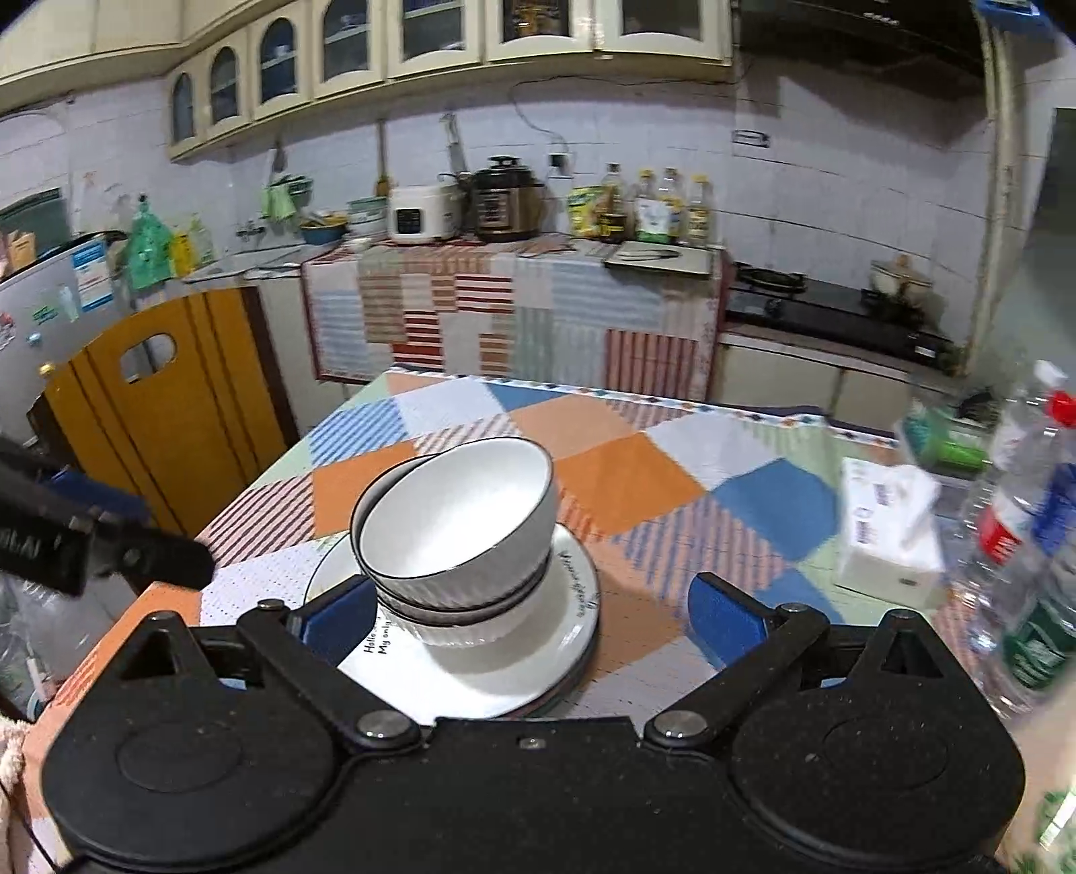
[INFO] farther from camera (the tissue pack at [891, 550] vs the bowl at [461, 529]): The tissue pack.
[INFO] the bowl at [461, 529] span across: 11.1 centimetres.
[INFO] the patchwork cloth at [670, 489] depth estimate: 50.7 centimetres.
